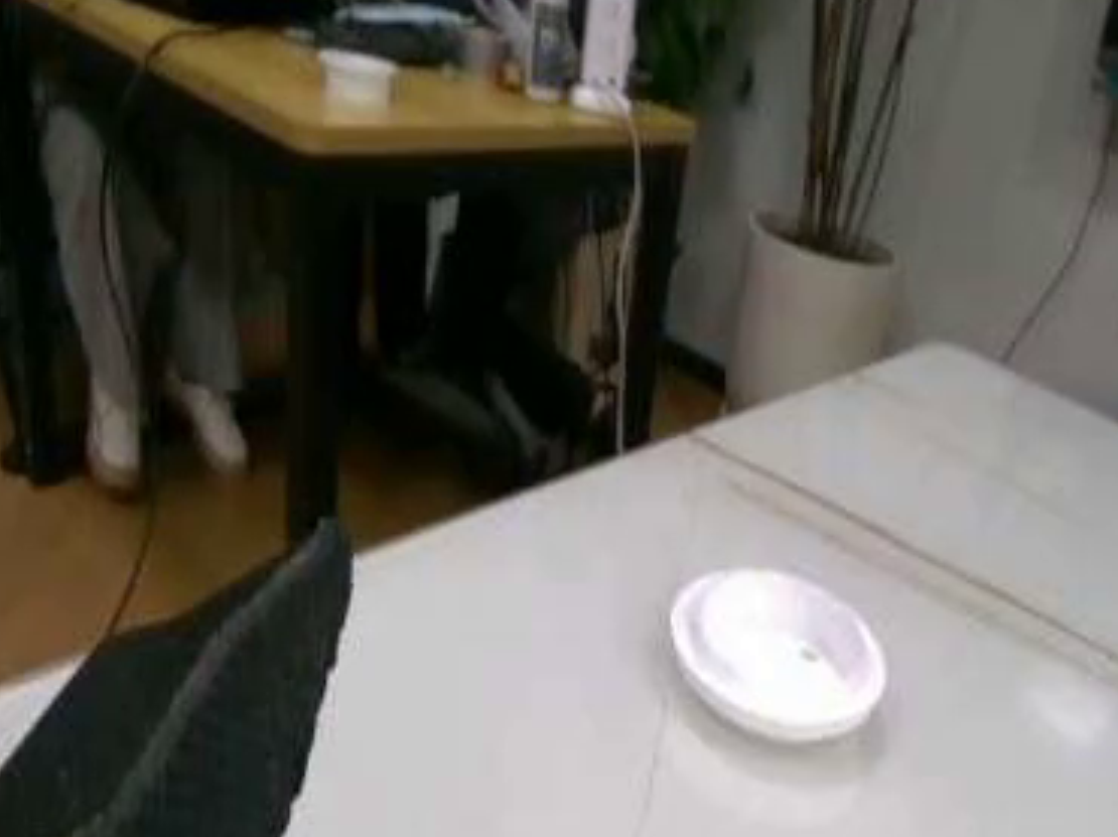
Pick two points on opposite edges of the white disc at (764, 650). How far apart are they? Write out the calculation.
Real size ≈ 9.1 cm
Edge pixels: (671, 604), (877, 706)
Apparent size = sqrt((877 - 671)^2 + (706 - 604)^2) = 230 px
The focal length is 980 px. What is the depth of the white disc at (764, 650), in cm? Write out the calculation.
Distance = focal length * real size / apparent size = 980 * 9.1 / 230 = 38.8 cm
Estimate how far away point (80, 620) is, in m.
1.60
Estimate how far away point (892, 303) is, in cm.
259.8
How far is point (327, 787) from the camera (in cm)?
31.8
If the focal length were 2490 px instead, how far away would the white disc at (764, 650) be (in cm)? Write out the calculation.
Distance = focal length * real size / apparent size = 2490 * 9.1 / 230 = 98.5 cm
